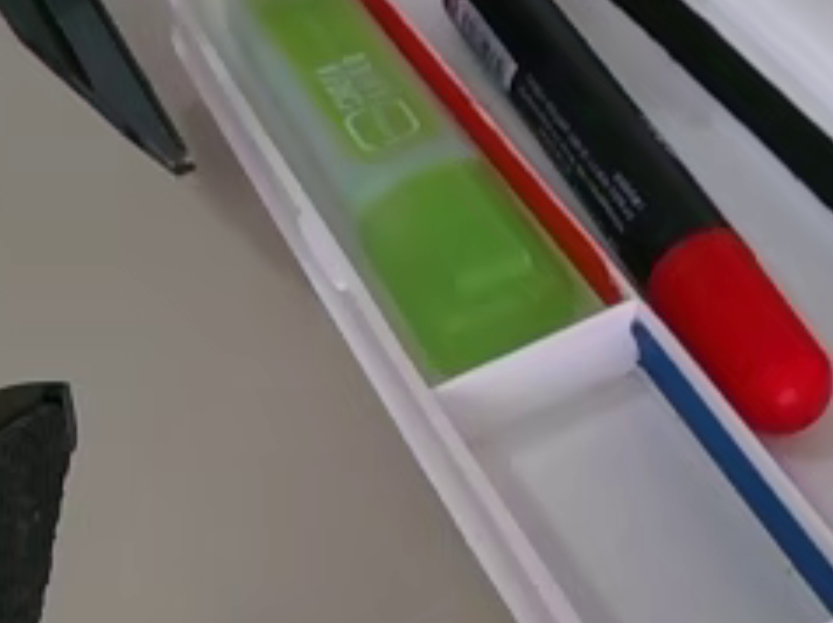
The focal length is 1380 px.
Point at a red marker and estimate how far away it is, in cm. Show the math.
Pixel: (628, 180)
Endpoints: (595, 222), (677, 156)
Size in pixels = sqrt((677 - 595)^2 + (222 - 156)^2) = 105 px
Real size: about 1.8 cm
Distance = focal length * real size / size in pixels = 1380 * 1.8 / 105 = 23.7 cm
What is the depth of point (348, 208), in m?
0.25
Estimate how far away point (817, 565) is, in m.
0.19
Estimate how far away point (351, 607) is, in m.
0.21
